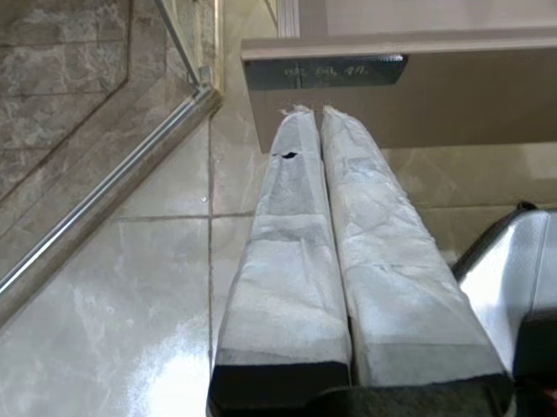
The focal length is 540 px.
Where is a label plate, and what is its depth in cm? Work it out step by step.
Position in the image: (326, 71)
Opposite edges: (245, 76), (405, 69)
Span in pixels = √((405 − 245)² + (76 − 69)²) = 160 px
Real span ≈ 9.7 cm
Depth = focal length × real span / span in pixels = 540 × 9.7 / 160 = 32.7 cm
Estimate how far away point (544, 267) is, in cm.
46.5
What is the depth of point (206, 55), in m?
0.73
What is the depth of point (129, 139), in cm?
70.3
